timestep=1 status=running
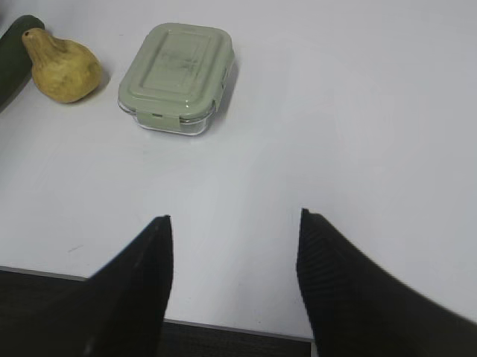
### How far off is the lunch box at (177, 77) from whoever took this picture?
38.7 cm

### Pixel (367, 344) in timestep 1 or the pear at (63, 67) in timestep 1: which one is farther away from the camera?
the pear at (63, 67) in timestep 1

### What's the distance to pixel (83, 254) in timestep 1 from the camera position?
34.2 cm

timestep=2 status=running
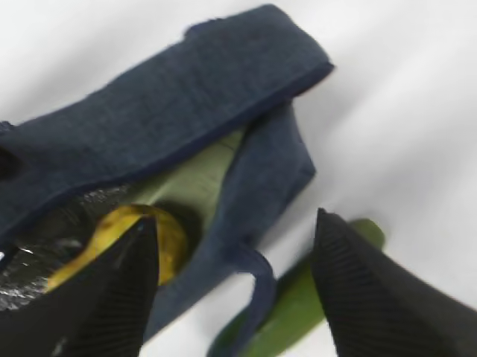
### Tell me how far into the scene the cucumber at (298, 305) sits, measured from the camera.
27.3 cm

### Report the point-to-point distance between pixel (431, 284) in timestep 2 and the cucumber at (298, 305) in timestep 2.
11.8 cm

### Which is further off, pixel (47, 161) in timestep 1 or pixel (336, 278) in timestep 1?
pixel (47, 161) in timestep 1

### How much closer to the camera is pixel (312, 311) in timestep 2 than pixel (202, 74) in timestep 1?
11.7 cm

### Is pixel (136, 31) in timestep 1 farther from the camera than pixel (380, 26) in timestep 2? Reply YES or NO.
YES

